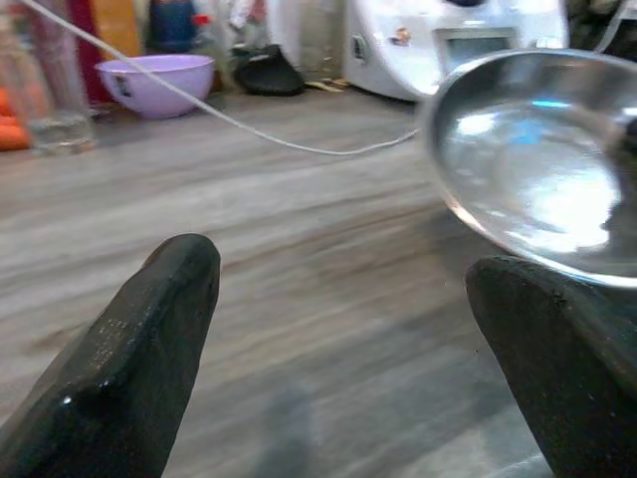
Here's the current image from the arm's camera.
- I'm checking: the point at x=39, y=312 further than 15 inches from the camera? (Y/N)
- N
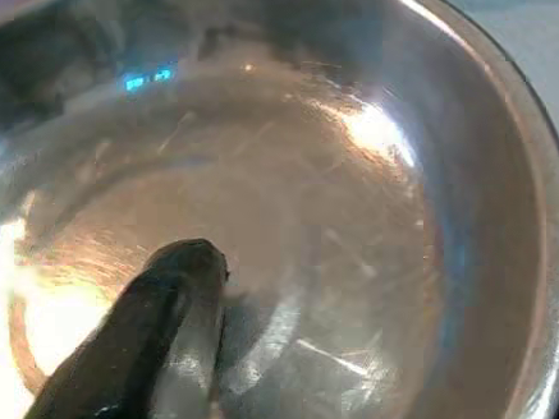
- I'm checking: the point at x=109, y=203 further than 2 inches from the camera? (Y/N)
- Y
